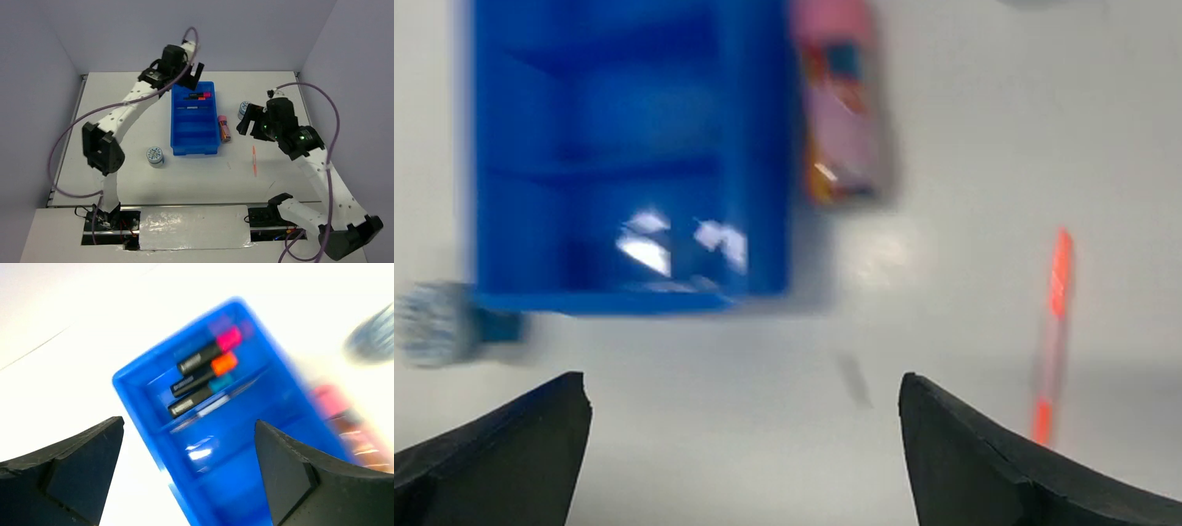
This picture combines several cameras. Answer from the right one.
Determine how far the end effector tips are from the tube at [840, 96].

234 mm

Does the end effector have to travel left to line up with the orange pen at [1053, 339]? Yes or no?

No

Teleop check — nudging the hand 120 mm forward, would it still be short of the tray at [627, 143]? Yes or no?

Yes

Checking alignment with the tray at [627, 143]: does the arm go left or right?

Left

